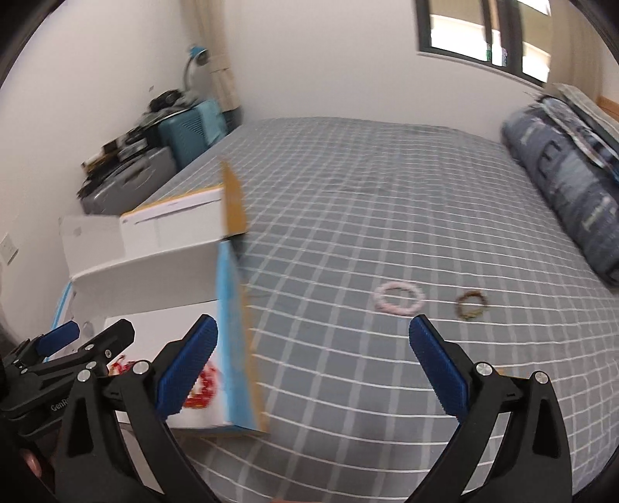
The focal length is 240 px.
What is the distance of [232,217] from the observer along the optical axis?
0.359 m

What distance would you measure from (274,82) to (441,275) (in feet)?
3.976

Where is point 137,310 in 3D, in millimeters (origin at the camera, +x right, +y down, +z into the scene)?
(-334, 110, 343)

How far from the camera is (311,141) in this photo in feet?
3.027

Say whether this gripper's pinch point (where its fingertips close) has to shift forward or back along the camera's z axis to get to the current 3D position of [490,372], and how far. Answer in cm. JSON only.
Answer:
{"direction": "back", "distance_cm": 7.0}

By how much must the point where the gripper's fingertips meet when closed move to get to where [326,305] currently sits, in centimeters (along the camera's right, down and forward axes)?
(1.5, 4.5, 22.7)

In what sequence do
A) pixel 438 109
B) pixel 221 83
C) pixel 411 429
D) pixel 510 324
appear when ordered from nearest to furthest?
pixel 411 429 → pixel 510 324 → pixel 438 109 → pixel 221 83

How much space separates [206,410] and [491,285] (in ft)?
1.638

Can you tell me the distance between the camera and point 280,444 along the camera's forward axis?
20.8cm

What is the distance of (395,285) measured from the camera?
1.222 ft

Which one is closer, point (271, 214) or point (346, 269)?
point (346, 269)

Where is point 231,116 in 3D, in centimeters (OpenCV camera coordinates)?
(-49.5, -79.0, 116.6)

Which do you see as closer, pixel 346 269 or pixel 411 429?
pixel 411 429

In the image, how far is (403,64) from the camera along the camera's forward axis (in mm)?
785

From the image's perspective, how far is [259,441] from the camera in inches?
8.32

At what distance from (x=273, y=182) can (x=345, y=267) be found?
16.64 inches

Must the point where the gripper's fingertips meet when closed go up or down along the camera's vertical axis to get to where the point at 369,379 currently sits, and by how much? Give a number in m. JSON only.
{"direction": "down", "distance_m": 0.124}

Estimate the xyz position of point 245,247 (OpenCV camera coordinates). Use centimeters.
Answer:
(-14.4, -0.9, 47.3)

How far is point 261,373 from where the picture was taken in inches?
11.13

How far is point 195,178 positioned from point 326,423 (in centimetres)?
88.1

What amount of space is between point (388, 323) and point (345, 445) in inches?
7.16

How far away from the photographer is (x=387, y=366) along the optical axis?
10.85 inches

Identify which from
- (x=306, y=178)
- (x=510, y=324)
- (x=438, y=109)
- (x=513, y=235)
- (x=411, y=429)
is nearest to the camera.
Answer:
(x=411, y=429)

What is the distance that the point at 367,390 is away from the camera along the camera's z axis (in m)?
0.255

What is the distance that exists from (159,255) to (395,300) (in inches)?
14.19

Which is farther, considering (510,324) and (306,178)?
(306,178)

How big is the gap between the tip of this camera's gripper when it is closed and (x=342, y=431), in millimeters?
194
